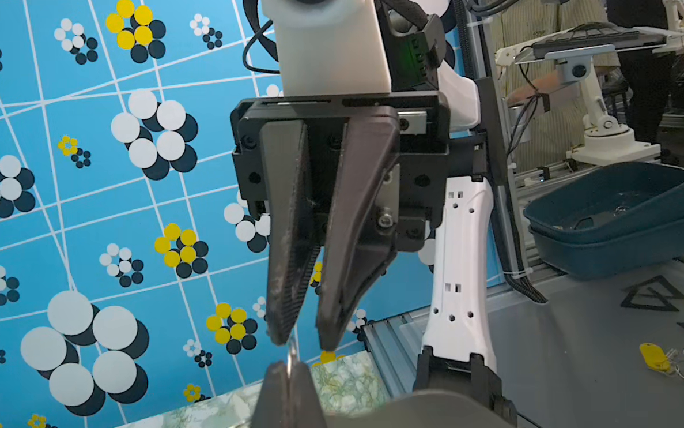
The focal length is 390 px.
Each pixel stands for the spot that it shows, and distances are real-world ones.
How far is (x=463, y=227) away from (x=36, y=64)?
65.2 cm

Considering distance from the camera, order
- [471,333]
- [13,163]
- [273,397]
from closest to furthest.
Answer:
[273,397] → [471,333] → [13,163]

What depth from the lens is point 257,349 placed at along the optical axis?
28.84 inches

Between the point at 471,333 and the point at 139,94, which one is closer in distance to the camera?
the point at 471,333

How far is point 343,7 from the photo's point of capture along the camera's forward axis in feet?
0.445

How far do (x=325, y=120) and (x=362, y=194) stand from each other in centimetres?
4.0

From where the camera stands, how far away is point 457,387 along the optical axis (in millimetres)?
401

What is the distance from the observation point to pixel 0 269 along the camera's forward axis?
58.9 cm

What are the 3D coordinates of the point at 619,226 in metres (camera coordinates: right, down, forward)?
(0.444, 0.014, 0.713)

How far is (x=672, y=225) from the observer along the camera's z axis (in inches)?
28.70

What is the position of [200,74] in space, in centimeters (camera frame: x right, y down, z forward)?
(-23.0, -21.3, 58.0)

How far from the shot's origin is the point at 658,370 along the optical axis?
569 mm

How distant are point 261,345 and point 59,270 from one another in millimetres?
377

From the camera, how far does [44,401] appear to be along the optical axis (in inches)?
26.27

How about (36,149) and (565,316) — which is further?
(565,316)

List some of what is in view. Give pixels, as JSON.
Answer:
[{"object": "braided black cable sleeve", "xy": [403, 4]}]

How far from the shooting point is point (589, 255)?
0.731 m

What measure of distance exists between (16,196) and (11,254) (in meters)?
0.096
